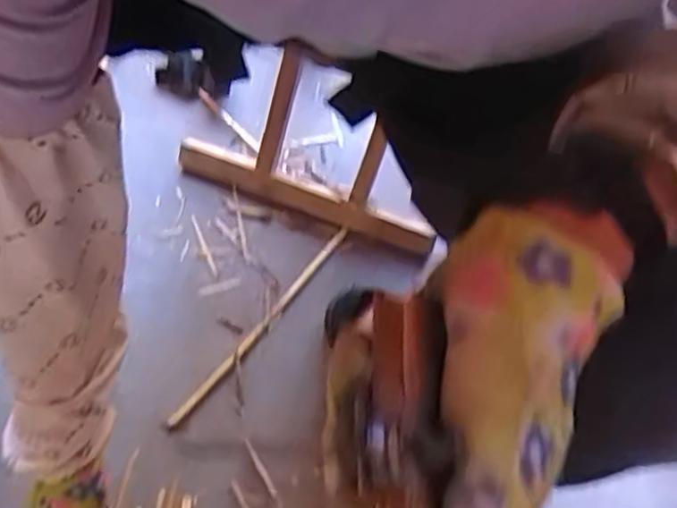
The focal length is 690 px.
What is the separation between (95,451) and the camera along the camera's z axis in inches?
19.64

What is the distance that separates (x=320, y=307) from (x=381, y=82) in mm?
333

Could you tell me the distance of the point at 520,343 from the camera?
21.5 centimetres

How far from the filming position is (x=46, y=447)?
0.473 m

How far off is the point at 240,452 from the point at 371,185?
1.037 ft

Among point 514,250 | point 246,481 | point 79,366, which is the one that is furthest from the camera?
point 246,481

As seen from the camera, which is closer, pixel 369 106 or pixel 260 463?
pixel 369 106

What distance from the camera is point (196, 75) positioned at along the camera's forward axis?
2.758 ft

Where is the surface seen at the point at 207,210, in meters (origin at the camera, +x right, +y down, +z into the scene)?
(-0.152, -0.050, 0.797)

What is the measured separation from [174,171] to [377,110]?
38.9cm

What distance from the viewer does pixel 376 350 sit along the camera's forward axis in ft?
0.770

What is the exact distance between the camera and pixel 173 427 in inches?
27.16

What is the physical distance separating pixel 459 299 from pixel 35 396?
0.325 m

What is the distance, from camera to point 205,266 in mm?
768

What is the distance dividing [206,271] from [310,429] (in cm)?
20.8

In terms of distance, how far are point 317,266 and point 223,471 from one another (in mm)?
238

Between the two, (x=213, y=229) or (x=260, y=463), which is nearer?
(x=260, y=463)

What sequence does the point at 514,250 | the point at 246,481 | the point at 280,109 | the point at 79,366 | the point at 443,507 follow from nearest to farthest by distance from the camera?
the point at 443,507 < the point at 514,250 < the point at 79,366 < the point at 246,481 < the point at 280,109

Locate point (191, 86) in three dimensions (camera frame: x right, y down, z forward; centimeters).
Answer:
(-18.2, -20.8, 85.9)

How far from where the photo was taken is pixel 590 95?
287 mm

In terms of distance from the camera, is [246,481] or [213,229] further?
[213,229]

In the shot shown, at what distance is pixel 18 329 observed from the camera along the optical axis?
414 millimetres

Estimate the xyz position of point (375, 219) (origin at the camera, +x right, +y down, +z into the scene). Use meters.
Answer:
(0.041, -0.039, 0.783)
